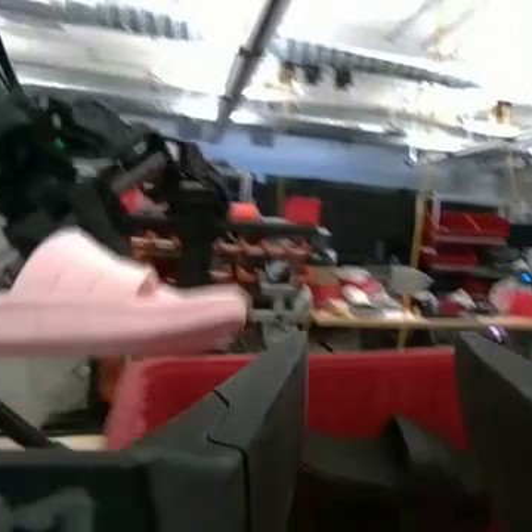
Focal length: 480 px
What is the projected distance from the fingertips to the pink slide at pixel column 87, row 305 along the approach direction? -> Around 6.1 inches.
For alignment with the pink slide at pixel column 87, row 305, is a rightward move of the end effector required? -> No.
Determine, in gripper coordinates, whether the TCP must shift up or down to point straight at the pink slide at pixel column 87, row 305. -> Down.
